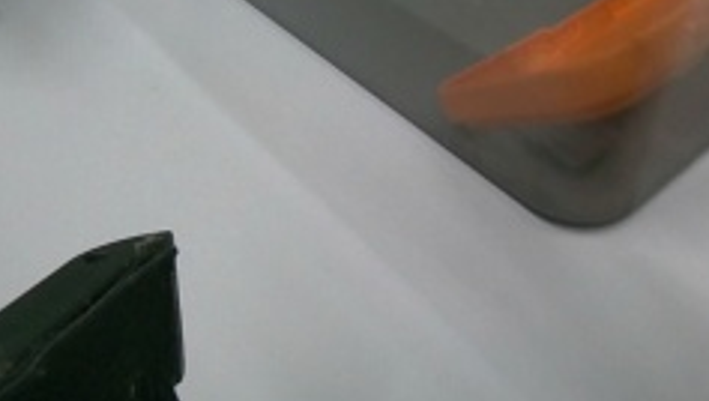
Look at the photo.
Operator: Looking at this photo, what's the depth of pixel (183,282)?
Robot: The depth of pixel (183,282) is 18.6 centimetres.
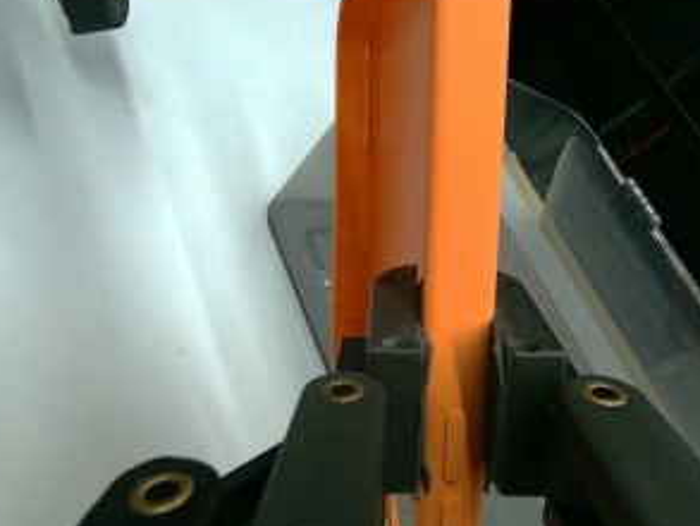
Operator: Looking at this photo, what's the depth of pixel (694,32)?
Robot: The depth of pixel (694,32) is 108.7 centimetres.
